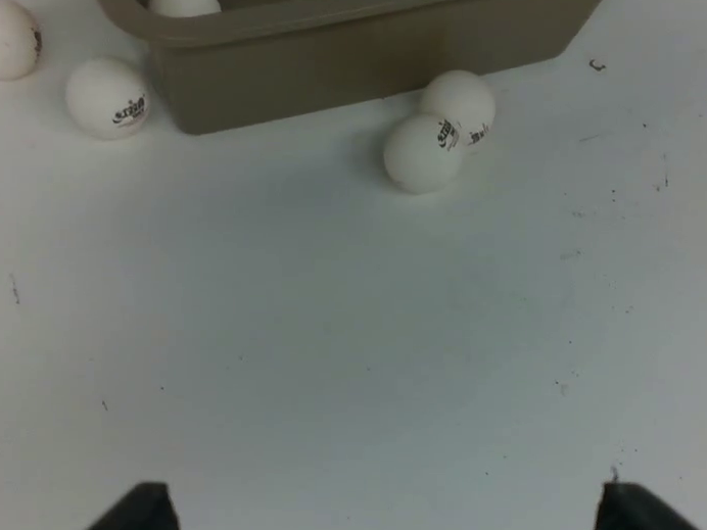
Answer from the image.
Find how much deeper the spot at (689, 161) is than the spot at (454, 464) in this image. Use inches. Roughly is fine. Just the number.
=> 6
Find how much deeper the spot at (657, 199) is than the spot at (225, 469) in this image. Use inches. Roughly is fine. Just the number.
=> 5
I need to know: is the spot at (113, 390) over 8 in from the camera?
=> Yes.
